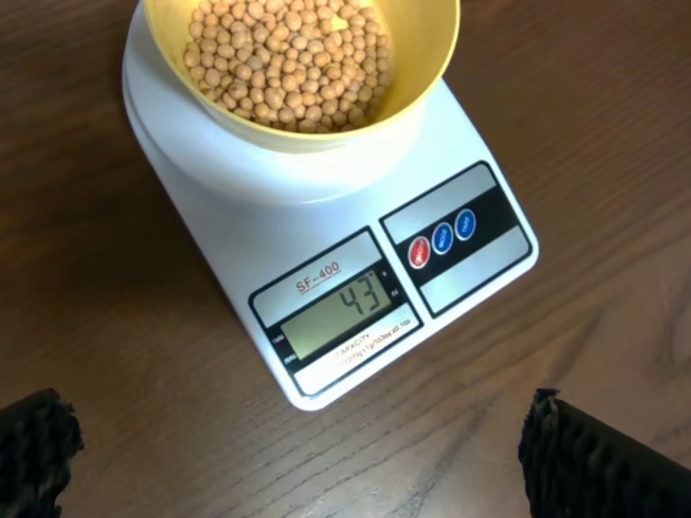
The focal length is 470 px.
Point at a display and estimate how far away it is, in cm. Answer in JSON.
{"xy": [343, 310], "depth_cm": 21.9}
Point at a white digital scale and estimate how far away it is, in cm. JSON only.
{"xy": [354, 259], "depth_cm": 22.1}
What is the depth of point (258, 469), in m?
0.22
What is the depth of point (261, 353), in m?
0.21
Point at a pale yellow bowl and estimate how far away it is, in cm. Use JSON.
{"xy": [416, 28], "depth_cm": 20.1}
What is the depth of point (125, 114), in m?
0.24
